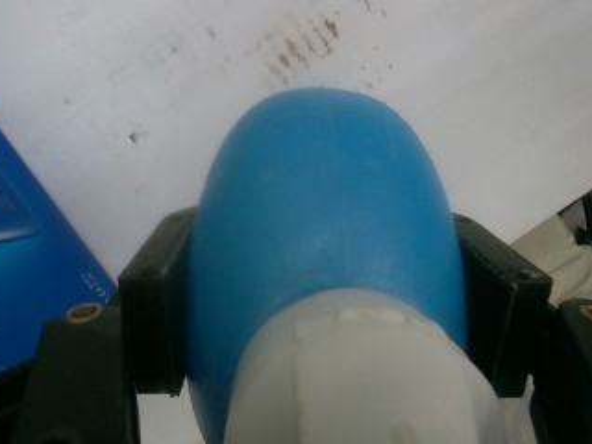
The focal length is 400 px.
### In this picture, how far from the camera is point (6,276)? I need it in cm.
Estimated at 22.2 centimetres.

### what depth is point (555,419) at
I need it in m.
I'd estimate 0.070 metres.

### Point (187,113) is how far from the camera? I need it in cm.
Its depth is about 31.7 centimetres.

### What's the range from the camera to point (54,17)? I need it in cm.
29.7 centimetres from the camera.

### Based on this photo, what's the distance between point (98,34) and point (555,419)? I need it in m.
Around 0.353 metres, point to point.

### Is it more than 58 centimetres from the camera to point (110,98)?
No.

